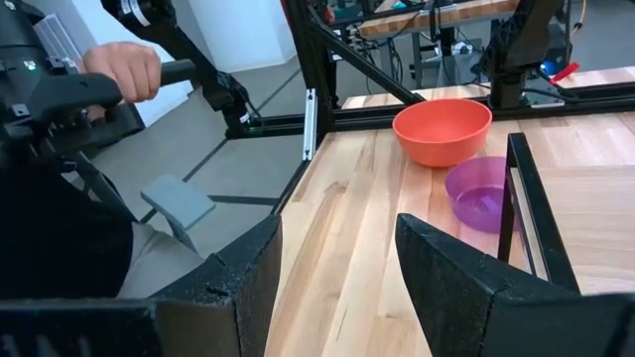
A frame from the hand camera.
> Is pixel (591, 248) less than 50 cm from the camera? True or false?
True.
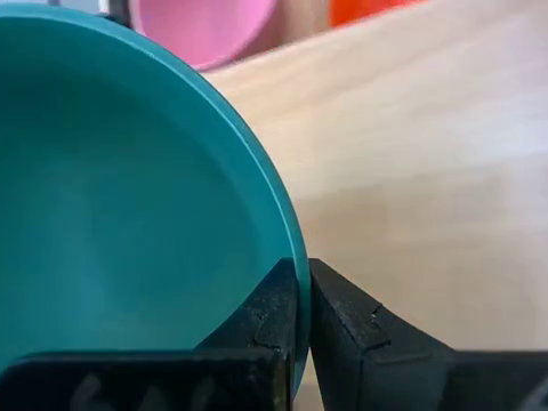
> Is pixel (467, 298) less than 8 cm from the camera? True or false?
False.
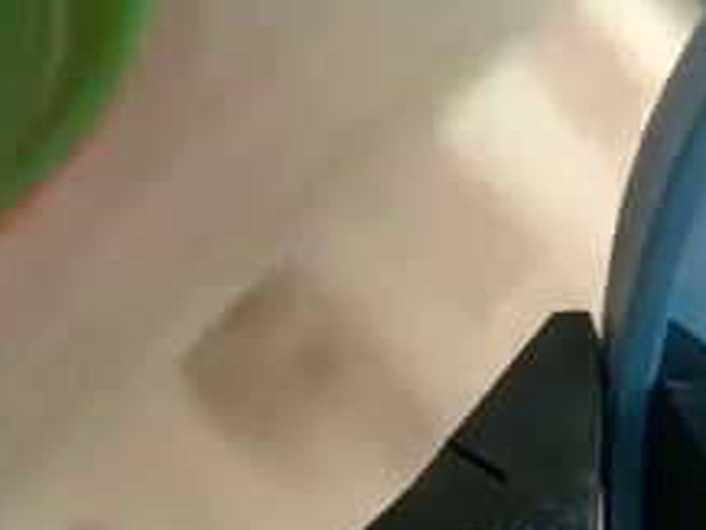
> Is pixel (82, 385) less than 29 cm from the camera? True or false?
True.
